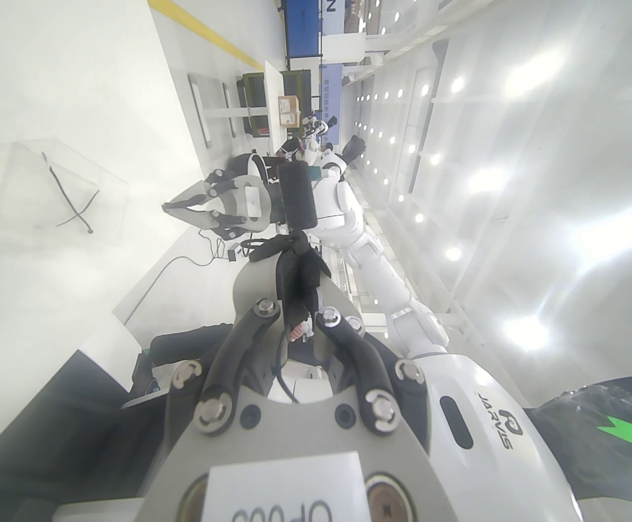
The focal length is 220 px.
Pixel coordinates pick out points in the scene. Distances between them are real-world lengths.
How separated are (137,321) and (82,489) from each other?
0.839 metres

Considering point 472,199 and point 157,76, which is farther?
point 472,199

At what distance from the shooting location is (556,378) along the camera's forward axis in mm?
2988

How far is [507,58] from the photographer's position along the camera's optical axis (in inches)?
137.09

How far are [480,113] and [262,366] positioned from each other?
5.595 meters

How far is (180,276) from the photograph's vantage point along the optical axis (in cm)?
154.5

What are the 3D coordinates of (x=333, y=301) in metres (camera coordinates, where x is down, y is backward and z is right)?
(0.020, -0.107, 0.014)

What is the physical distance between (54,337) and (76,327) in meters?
0.024

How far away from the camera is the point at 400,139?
19.585 ft

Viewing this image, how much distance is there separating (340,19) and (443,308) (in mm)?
6479

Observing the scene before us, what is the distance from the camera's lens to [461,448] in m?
0.320

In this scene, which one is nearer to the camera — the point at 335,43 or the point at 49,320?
the point at 49,320

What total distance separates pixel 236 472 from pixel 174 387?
34mm

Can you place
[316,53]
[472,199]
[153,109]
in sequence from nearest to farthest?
[153,109] → [472,199] → [316,53]

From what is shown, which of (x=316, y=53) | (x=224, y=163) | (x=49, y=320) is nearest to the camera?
(x=49, y=320)

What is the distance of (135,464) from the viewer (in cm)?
53.1

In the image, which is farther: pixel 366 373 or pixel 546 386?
pixel 546 386

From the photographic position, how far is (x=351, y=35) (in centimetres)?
491.2

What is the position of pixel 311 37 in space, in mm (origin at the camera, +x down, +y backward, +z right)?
(-4517, -4496, 151)

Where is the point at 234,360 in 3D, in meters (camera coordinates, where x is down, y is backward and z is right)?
(0.034, -0.073, -0.023)

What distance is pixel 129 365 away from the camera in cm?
71.5

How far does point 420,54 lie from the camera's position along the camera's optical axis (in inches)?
203.03

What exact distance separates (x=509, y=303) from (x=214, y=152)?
184.26 inches
